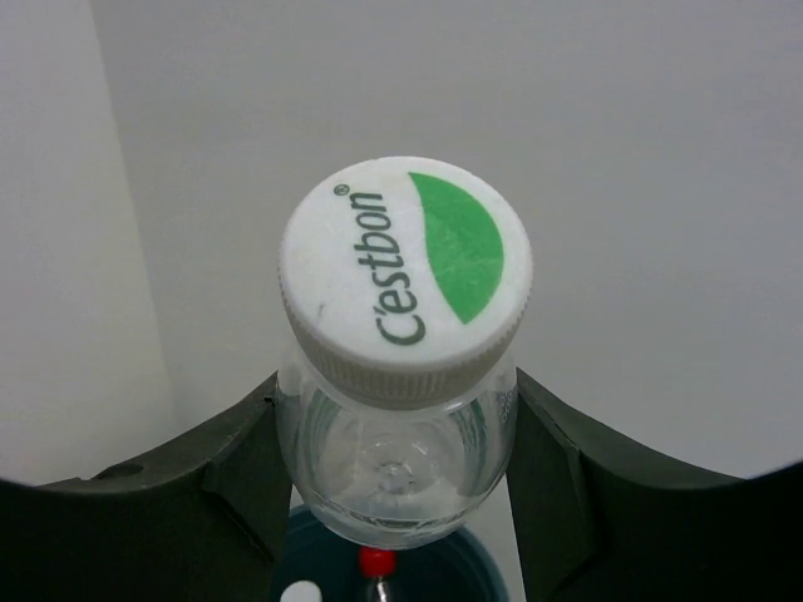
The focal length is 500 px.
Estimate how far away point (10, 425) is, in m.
0.754
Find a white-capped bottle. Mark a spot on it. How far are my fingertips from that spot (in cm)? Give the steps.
Where the fingertips would meet: pixel (401, 379), depth ≈ 14.9 cm
White-capped bottle: pixel (405, 262), depth ≈ 8.5 cm
Forward = object depth − fingertip depth = 8.5 − 14.9 = -6.4 cm
Right of the fingertips ≈ 0.2 cm
Down from the fingertips ≈ -2.9 cm
Straight-line distance = √(forward² + right² + down²) = √((-6.4)² + 0.2² + (-2.9)²) = 7.0 cm
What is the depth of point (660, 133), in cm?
34.3
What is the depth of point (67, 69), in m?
0.709
